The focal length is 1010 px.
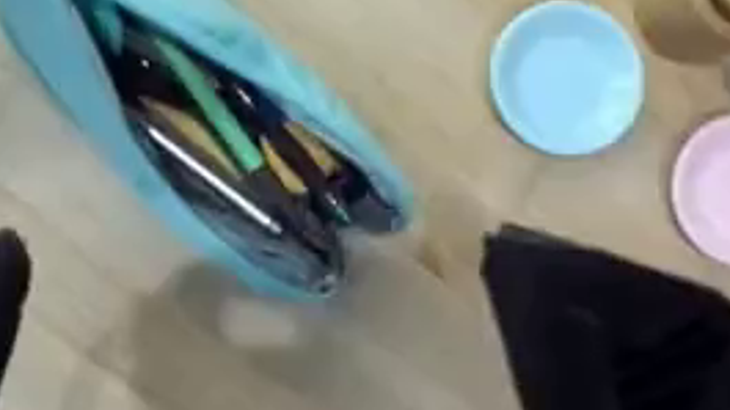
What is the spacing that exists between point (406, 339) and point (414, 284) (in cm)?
2.8

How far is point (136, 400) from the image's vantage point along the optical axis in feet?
1.619

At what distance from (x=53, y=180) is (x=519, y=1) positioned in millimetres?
257

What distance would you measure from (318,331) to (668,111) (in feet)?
0.711

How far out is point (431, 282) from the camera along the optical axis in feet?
1.714

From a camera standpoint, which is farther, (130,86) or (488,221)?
(488,221)

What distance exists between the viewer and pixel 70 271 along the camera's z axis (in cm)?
49.0

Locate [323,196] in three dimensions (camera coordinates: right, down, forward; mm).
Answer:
(-20, -4, 476)

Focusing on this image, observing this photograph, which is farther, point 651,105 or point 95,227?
point 651,105

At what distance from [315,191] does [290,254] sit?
34 millimetres

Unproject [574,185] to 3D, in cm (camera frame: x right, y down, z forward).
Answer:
(10.7, -1.0, 53.7)

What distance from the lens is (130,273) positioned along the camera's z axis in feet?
1.624

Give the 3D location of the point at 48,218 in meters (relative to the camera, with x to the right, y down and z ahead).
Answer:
(-0.158, 0.007, 0.489)

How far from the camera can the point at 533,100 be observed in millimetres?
526

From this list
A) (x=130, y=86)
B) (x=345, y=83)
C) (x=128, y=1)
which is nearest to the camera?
(x=128, y=1)

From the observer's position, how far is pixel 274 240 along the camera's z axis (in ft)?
1.549

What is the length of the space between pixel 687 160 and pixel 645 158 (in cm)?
2.0

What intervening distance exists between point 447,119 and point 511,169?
4.2cm

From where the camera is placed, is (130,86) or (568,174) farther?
(568,174)

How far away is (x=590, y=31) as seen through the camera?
53.0cm

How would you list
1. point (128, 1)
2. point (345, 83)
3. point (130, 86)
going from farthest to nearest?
point (345, 83), point (130, 86), point (128, 1)

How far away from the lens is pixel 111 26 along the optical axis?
45.9 centimetres

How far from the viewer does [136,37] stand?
1.519 ft
